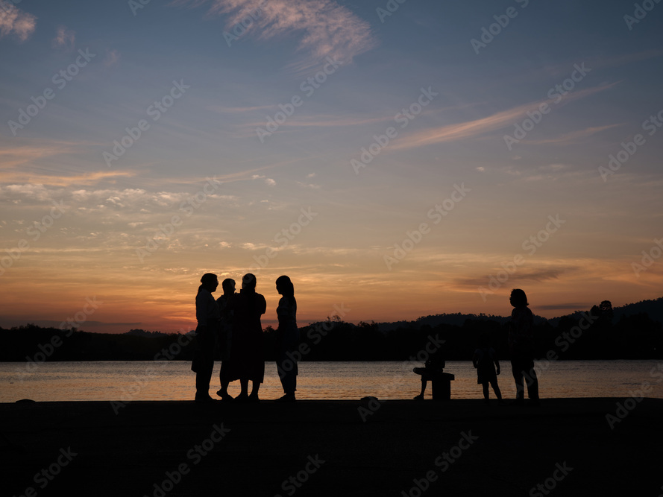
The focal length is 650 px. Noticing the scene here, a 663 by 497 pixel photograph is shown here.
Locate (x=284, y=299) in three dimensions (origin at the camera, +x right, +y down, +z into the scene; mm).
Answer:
(-813, 878, 11304)

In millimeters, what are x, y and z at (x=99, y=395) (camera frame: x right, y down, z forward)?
(-23049, 14604, 65262)

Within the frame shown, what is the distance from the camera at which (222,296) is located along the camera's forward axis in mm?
11862

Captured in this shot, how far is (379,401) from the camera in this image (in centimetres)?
1125

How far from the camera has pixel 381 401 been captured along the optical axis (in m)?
11.4

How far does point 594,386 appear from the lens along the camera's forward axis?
3127 inches

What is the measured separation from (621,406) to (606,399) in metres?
1.83

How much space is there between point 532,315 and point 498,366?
2.04 metres

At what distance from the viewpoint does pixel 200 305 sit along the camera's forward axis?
11398 mm

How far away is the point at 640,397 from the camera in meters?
11.5

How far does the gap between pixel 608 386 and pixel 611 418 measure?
7809cm

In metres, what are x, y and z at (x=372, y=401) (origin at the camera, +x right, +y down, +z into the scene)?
(0.67, 2.53, 10.72)

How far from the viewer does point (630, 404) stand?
10.2 meters

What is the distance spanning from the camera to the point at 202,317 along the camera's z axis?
1136 cm

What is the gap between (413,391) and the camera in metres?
72.2

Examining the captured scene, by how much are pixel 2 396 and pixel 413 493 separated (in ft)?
210
